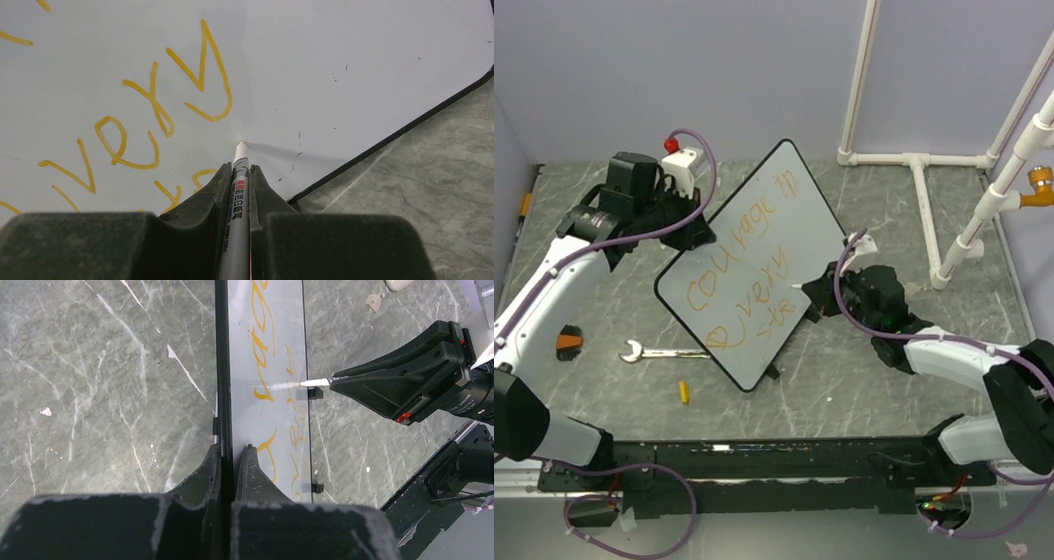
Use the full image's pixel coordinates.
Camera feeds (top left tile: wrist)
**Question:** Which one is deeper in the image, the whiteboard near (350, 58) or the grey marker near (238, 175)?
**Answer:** whiteboard

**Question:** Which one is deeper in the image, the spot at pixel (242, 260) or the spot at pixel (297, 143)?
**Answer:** spot at pixel (297, 143)

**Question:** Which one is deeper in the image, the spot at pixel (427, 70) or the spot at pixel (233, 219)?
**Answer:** spot at pixel (427, 70)

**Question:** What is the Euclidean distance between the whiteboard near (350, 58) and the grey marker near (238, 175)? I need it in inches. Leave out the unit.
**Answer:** 4.3

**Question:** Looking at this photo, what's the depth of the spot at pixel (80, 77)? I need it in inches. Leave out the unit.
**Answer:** 6.2

